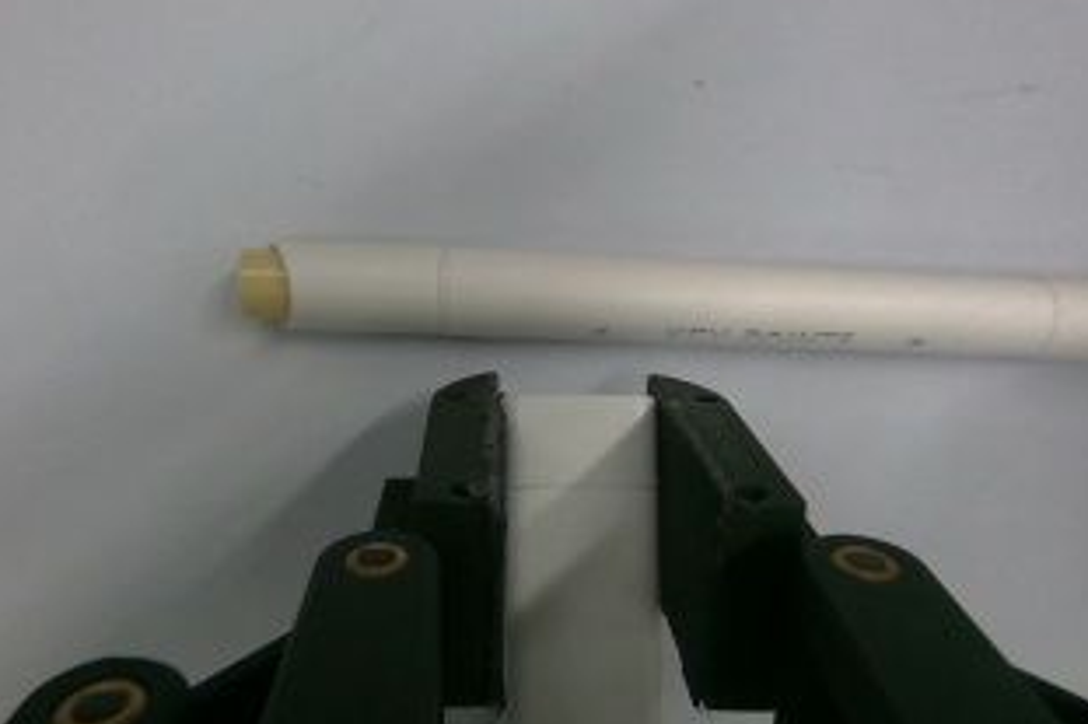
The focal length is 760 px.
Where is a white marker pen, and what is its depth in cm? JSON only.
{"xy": [344, 288], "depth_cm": 10.8}
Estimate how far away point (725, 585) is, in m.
0.075
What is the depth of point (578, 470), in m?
0.090
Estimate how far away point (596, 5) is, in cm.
13.1
